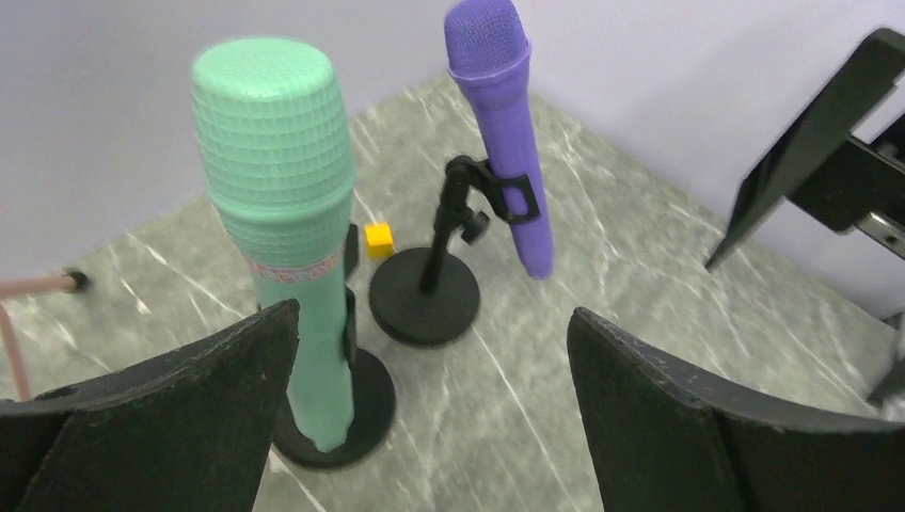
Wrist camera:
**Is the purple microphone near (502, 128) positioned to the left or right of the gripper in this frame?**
Right

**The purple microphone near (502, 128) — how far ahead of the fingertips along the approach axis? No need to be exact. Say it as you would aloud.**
Seventeen centimetres

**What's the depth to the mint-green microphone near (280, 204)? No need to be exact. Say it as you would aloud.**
Thirteen centimetres

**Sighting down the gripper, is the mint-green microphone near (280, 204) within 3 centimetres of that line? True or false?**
False

